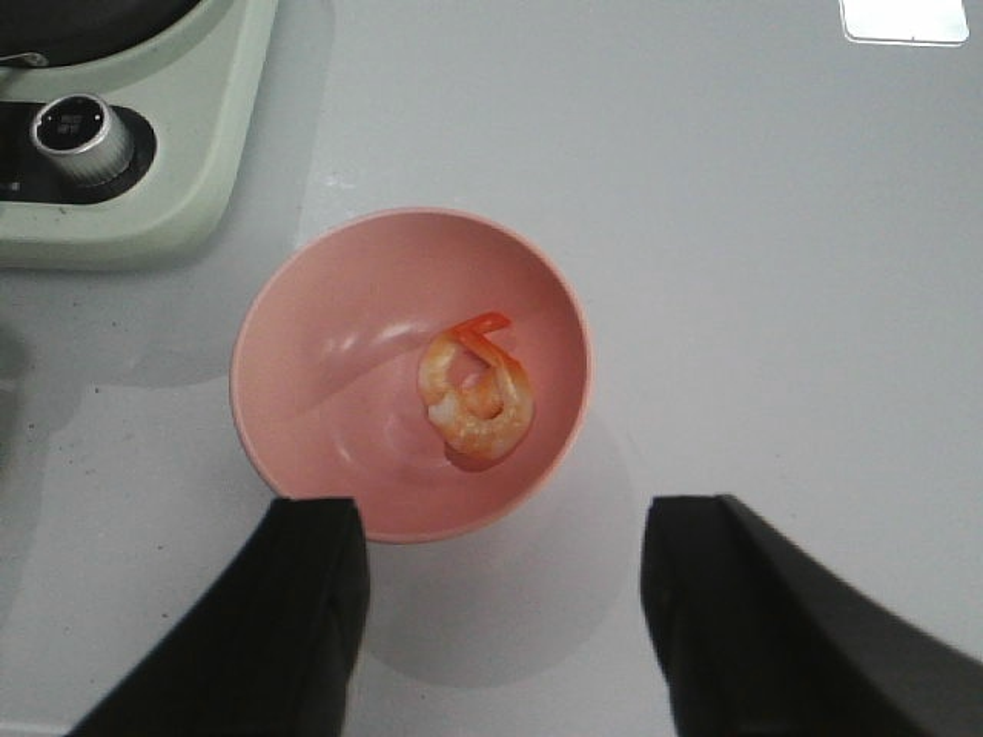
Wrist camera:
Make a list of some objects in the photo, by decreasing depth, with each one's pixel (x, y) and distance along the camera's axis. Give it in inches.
1. pink plate: [324, 401]; 12.7 in
2. cooked shrimp: [486, 418]; 12.6 in
3. light green electric stove: [128, 158]; 12.5 in

